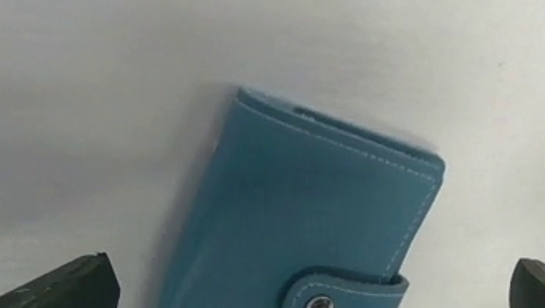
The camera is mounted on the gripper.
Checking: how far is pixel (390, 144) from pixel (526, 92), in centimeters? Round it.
6 centimeters
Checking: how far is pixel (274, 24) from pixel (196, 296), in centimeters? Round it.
8 centimeters
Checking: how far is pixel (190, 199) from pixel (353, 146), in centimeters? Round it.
5 centimeters
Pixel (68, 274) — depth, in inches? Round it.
5 inches
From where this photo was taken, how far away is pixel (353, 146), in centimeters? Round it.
19 centimeters
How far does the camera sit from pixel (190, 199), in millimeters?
191 millimeters
